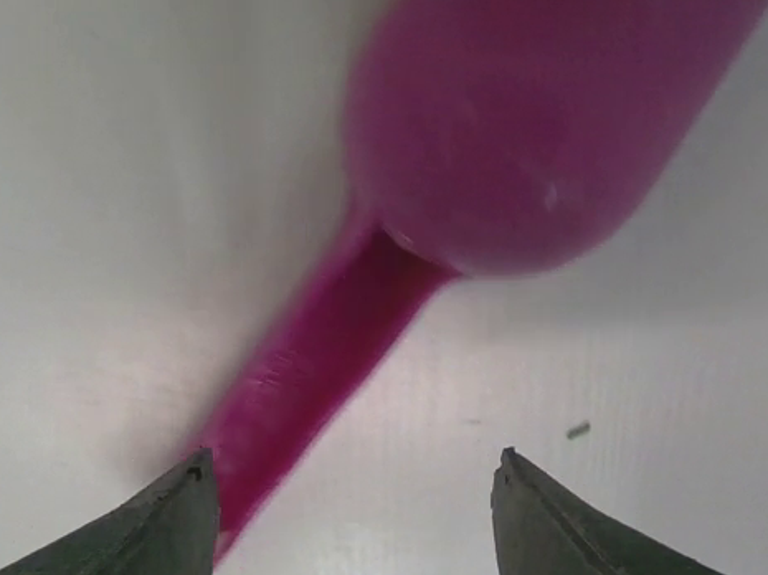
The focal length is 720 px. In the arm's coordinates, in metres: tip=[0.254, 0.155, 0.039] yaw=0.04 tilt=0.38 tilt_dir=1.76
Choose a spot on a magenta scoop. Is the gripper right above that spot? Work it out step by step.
Magenta scoop: at (530, 91)
Going straight down, the gripper lands at: (365, 384)
Gap right in the picture ≈ 0.029 m
Gap up in the picture ≈ 0.072 m
Picture right, in the arm's axes = (cos(yaw), sin(yaw)) = (cos(0.04), sin(0.04)) = (0.999, 0.040)
Picture up, in the arm's axes = (-sin(yaw), cos(yaw)) = (-0.040, 0.999)
Move = gap right * picture right + gap up * picture up = 0.029 * (0.999, 0.040) + 0.072 * (-0.040, 0.999) = (0.026, 0.073) m
Goal = tip + move = (0.254, 0.155) + (0.026, 0.073) = (0.280, 0.228) m
Distance to move = sqrt(0.026^2 + 0.073^2) = 0.077 m
Lined up (within 0.02 m)? 0.077 >= 0.02, so no
